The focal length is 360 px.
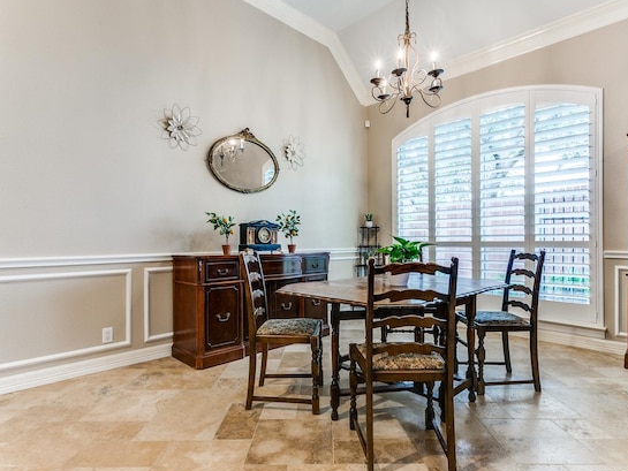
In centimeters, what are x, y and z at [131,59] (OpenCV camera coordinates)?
(-162, -158, 322)

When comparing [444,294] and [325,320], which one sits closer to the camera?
[444,294]

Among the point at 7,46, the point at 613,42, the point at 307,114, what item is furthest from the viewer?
the point at 307,114

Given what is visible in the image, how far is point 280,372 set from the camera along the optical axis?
301cm

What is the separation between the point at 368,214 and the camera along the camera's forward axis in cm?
541

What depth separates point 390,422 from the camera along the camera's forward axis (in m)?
2.15

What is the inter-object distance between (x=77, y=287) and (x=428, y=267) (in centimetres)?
278

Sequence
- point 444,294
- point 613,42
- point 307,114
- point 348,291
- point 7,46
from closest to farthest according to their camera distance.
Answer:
point 444,294 < point 348,291 < point 7,46 < point 613,42 < point 307,114

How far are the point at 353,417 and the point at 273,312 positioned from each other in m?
1.77

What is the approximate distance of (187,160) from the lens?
358cm

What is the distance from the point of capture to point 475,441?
6.31 feet

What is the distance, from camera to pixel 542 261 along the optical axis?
101 inches

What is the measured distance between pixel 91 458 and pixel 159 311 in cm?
167

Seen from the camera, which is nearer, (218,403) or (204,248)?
(218,403)

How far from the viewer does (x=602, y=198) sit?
11.1 ft

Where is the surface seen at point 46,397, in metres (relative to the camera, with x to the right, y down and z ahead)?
(-1.87, 1.14, 2.55)

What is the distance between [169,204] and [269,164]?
4.16 ft

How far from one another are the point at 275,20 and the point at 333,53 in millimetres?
1027

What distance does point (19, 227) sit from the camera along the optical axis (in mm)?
2707

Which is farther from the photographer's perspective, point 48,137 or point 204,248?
point 204,248

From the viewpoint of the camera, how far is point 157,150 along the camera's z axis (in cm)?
339

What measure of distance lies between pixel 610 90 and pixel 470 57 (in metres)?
1.53

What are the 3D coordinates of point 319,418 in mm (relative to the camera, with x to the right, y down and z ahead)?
(39, 1132, 2209)
